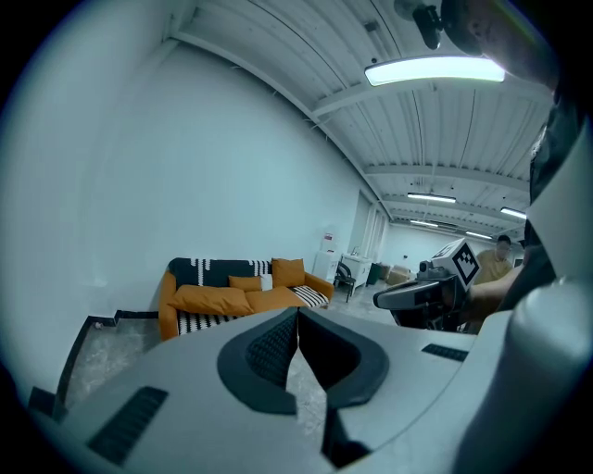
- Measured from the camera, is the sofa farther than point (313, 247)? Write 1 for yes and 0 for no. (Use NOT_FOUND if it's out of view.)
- 0
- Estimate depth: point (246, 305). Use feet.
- 2.8 ft, roughly.
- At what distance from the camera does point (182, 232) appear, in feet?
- Somewhere near 3.4 ft.
